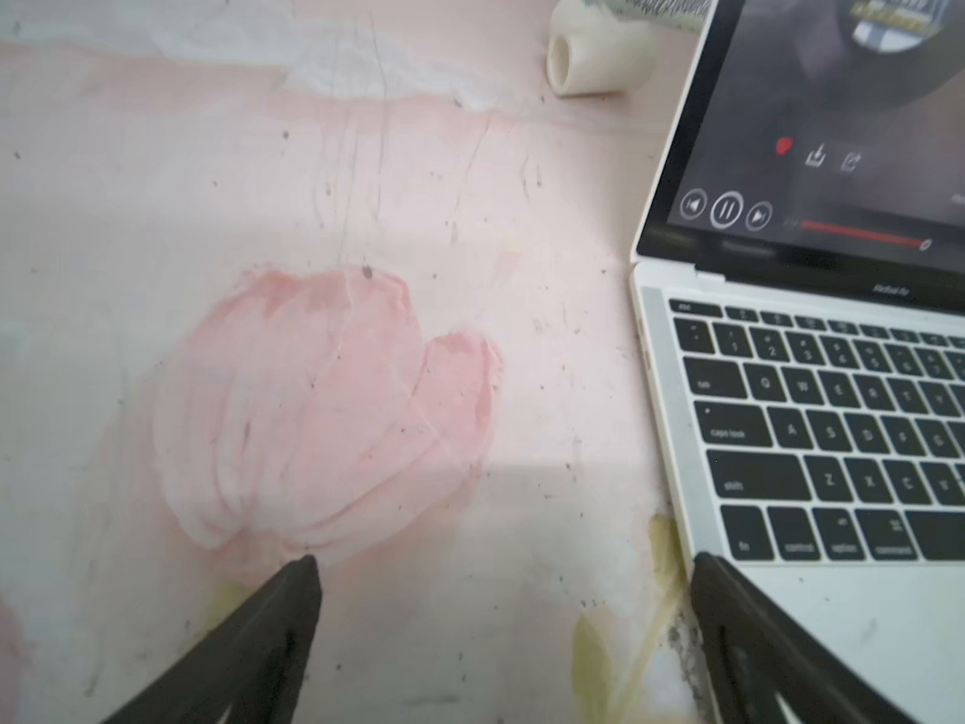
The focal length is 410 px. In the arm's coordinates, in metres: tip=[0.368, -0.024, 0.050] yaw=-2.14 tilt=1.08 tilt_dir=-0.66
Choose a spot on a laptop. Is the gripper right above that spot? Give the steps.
Laptop: pixel (860, 282)
Where the gripper would land: (487, 596)
Error right in the image ≈ 0.192 m
Error up in the image ≈ 0.137 m
Image right, in the arm's axes = (cos(yaw), sin(yaw)) = (cos(-2.14), sin(-2.14)) = (-0.539, -0.842)
Image up, in the arm's axes = (-sin(yaw), cos(yaw)) = (0.842, -0.539)
Move = error right · image right + error up · image up = 0.192 · (-0.539, -0.842) + 0.137 · (0.842, -0.539) = (0.012, -0.236) m
Target = tip + move = (0.368, -0.024) + (0.012, -0.236) = (0.380, -0.260) m
Distance to move = √(0.012² + (-0.236)²) = 0.236 m
Lined up (within 0.02 m)? 0.236 ≥ 0.02, so no
